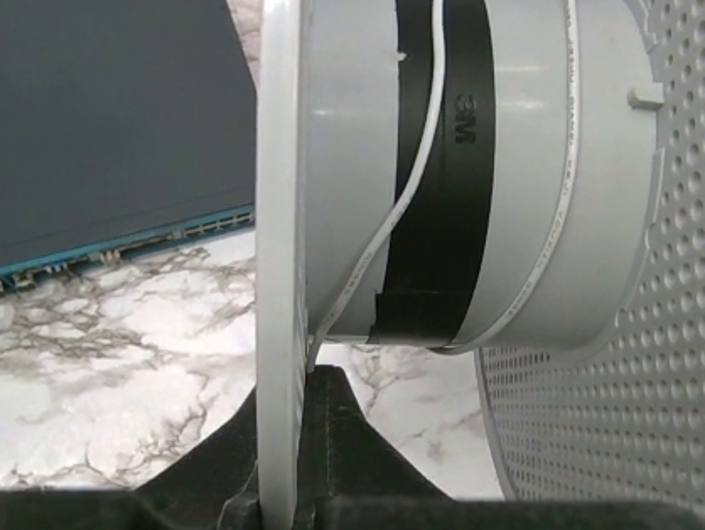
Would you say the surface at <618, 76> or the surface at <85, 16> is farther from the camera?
The surface at <85, 16> is farther.
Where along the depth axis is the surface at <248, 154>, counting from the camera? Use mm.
Roughly 545 millimeters from the viewpoint.
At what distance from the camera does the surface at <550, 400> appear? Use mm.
It's roughly 155 millimeters from the lens.
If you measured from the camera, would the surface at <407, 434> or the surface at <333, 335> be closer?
The surface at <333, 335>, it seems.
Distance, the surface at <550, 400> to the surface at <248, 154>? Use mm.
I'd say 430 millimeters.
